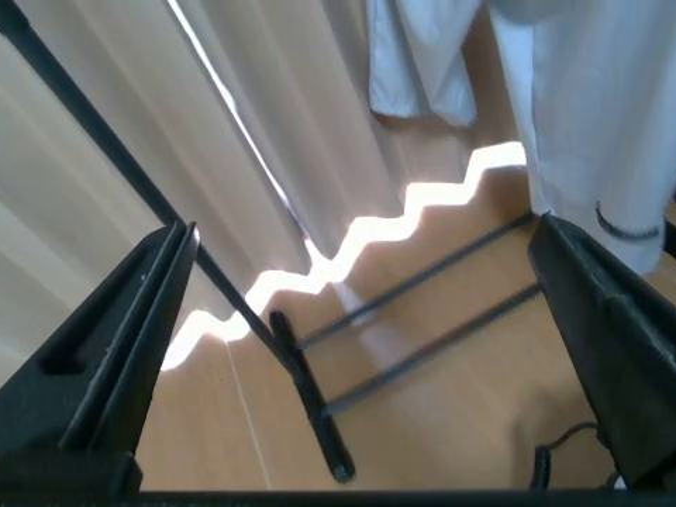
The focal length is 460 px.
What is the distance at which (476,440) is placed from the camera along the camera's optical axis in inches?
31.40

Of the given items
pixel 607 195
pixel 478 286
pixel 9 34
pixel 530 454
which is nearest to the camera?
pixel 9 34

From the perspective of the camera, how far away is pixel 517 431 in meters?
0.787

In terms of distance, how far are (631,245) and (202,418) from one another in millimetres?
839

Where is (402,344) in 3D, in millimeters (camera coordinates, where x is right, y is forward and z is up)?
(129, 939, -183)

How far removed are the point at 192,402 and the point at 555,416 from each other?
0.714m

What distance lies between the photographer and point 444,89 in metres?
0.786

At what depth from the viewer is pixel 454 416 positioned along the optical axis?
832 millimetres

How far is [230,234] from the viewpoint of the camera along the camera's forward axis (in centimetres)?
101.7

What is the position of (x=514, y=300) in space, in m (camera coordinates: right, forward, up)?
(0.348, 0.920, -0.093)

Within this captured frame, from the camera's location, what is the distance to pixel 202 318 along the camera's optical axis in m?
1.100

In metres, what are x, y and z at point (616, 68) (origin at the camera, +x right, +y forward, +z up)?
(0.295, 0.496, 0.197)

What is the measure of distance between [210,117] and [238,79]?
0.089m

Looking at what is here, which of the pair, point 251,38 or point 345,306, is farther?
point 345,306

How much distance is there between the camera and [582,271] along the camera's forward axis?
166 mm

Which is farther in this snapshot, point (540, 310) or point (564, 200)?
point (540, 310)

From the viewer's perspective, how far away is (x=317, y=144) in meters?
0.961

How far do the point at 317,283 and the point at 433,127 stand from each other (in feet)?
1.443

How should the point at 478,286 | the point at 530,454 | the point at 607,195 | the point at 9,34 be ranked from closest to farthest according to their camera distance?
the point at 9,34 < the point at 607,195 < the point at 530,454 < the point at 478,286

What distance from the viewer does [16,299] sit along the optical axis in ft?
3.093

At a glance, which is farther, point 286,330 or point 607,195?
point 286,330

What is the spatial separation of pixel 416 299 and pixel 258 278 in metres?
0.377

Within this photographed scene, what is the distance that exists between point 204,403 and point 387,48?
0.793 meters
